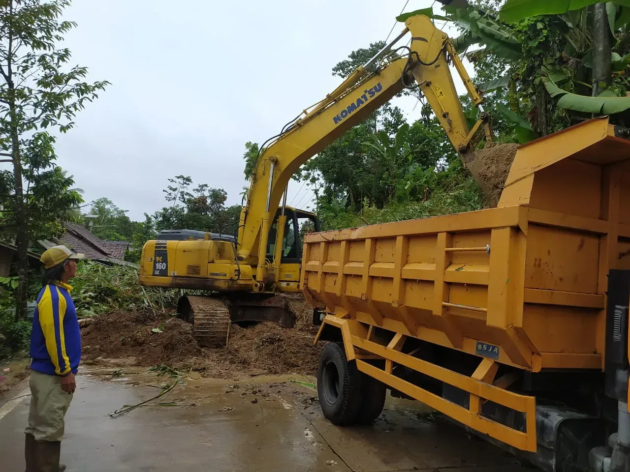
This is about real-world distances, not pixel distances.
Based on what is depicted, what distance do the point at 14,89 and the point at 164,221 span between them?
2046 centimetres

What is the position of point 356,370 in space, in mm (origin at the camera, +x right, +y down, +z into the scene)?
(415, 1358, 4609)

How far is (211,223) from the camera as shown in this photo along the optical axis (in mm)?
28203

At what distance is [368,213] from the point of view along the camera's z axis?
29.1 feet

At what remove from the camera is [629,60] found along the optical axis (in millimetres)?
5293

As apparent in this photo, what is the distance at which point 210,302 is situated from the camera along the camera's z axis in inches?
349

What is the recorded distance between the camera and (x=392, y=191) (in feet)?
40.9

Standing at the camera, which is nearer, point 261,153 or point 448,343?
point 448,343

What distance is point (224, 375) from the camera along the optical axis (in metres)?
6.54

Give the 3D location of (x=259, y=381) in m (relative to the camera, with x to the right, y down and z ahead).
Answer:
(-0.78, 2.02, 6.35)

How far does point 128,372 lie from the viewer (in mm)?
6711

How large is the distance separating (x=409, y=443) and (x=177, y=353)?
170 inches

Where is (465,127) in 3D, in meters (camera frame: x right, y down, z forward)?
(1.86, -1.34, 5.63)

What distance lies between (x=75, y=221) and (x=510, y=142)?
865 cm

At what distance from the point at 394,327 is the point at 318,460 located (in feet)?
4.26

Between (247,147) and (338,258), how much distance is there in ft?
69.5

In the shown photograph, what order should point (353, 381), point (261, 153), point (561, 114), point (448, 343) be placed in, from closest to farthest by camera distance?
1. point (448, 343)
2. point (353, 381)
3. point (561, 114)
4. point (261, 153)

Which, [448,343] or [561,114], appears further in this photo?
[561,114]

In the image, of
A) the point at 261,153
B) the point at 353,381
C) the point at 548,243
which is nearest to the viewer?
the point at 548,243

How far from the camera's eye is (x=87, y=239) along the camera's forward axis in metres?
24.2

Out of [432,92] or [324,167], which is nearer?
[432,92]

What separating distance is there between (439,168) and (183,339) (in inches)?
306

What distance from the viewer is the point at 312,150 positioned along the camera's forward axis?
8.39 metres
